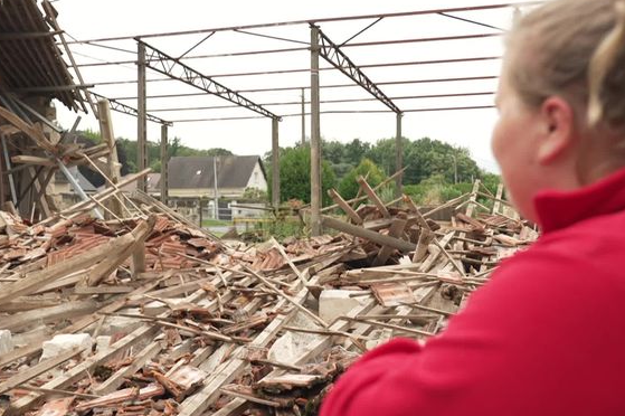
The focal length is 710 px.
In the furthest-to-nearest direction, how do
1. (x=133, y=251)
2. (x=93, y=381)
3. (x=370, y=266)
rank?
1. (x=370, y=266)
2. (x=133, y=251)
3. (x=93, y=381)

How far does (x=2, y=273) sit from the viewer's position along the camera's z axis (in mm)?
8553

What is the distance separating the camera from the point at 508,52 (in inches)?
37.5

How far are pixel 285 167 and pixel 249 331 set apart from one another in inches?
1039

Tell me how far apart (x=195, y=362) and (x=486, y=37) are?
14709mm

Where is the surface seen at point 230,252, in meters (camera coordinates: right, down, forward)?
(-1.19, 0.65, 10.42)

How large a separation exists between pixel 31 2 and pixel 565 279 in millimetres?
15118

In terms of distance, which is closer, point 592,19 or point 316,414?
point 592,19

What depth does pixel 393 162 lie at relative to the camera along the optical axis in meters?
64.9

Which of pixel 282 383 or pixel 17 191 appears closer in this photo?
pixel 282 383

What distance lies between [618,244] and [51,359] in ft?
18.9

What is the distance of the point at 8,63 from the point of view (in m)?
15.3

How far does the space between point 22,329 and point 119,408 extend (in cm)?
243

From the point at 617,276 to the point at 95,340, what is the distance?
6328mm

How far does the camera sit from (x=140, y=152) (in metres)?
20.4

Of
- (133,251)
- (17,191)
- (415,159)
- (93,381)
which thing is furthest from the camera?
(415,159)

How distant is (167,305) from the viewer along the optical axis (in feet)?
23.4

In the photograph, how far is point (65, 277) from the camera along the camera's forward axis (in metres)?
7.98

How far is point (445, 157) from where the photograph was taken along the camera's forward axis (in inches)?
2409

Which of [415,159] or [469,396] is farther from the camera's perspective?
[415,159]

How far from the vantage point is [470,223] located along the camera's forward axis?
429 inches

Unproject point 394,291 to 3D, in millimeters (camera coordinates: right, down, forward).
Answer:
(819, 836, 7139)

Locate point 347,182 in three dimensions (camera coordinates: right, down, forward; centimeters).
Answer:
(149, -108, 3065)
